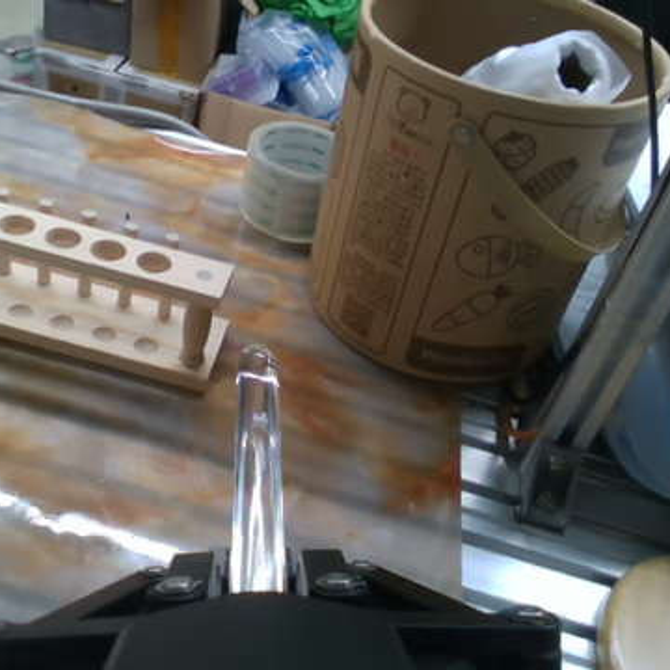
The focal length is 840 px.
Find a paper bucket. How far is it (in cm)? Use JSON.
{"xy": [473, 213], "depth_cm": 50.9}
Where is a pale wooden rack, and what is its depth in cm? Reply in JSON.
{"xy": [79, 315], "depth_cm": 57.3}
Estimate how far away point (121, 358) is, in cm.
54.8
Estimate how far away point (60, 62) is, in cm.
196.5
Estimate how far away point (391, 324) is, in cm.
58.2
